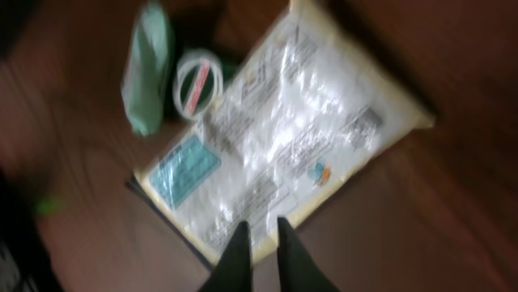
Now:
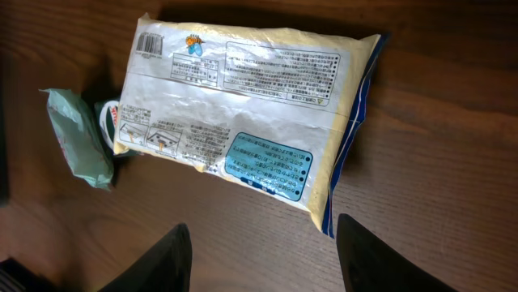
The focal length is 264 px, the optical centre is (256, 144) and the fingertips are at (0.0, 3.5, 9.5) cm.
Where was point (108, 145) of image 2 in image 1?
[173, 100]
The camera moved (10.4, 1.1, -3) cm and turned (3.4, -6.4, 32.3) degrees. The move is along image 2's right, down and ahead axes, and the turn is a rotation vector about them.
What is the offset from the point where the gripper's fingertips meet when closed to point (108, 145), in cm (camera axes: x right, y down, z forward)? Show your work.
Match in image 1: (173, 100)
Lens distortion: small
Corrected for the turn = (173, 100) rotated by (-3.4, 6.4, -32.3) degrees = (197, 158)
Shift in x = 197 - 108 = 89 px
Pixels from centre = 197 - 256 = -59 px
Depth = (focal length * move right - pixels from centre * move ahead) / shift = (264 * 10.4 - (-59) * (-3)) / 89 = (2745.6 - 177) / 89 = 2568.6 / 89 = 28.9 cm
Right of the camera ≈ -16.4 cm
Down from the camera ≈ 0.1 cm
From the fingertips = (right, down, depth) - fingertips = (-16.4, 0.1, 28.9) - (0.0, 3.5, 9.5) = (-16.4, -3.4, 19.4) cm
Is that point where the fingertips would close? no
